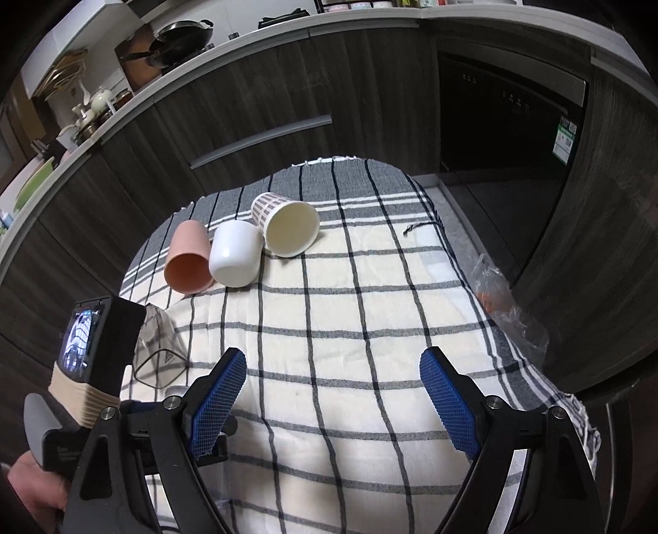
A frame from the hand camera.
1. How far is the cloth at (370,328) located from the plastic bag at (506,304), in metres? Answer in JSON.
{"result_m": 0.475}
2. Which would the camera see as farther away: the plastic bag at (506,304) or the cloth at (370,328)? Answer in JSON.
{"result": "plastic bag"}
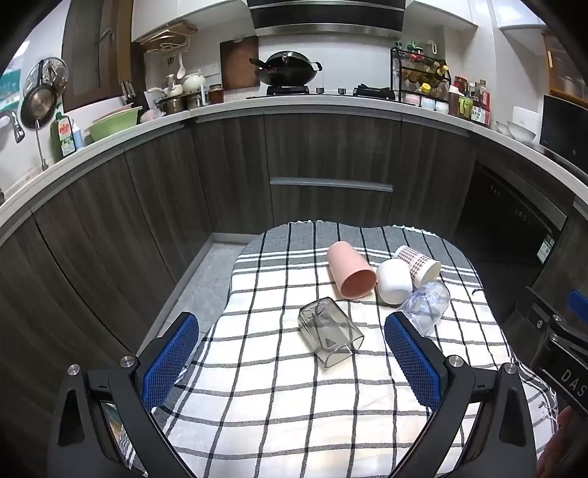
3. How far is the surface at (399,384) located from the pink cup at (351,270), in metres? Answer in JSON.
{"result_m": 0.208}
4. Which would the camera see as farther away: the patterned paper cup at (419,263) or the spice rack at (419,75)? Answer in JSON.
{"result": "spice rack"}
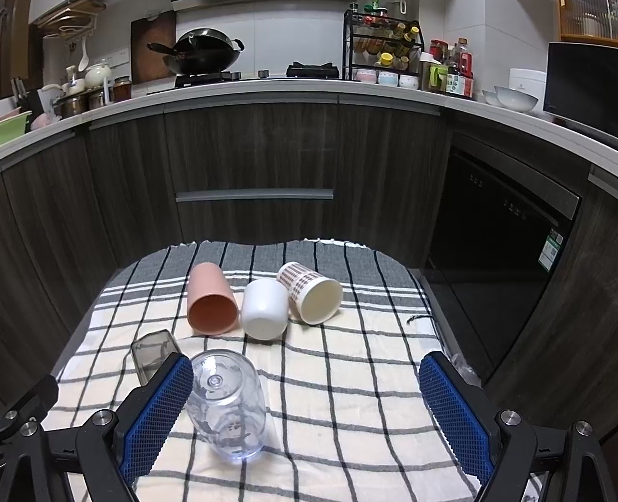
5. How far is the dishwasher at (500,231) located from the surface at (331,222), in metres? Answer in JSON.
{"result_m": 0.619}
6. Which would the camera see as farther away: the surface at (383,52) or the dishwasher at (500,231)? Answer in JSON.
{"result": "surface at (383,52)"}
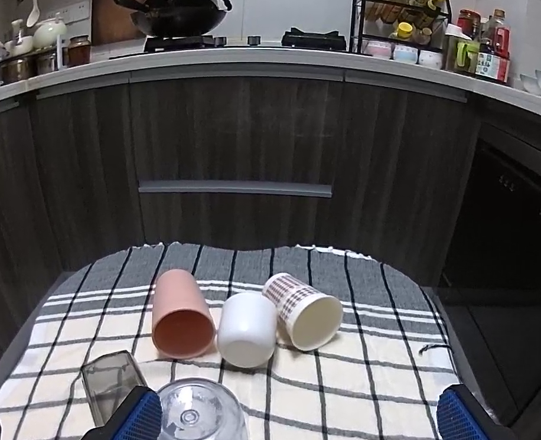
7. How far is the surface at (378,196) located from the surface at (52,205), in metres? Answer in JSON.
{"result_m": 1.097}
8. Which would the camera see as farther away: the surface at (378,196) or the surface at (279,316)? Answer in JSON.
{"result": "surface at (378,196)"}
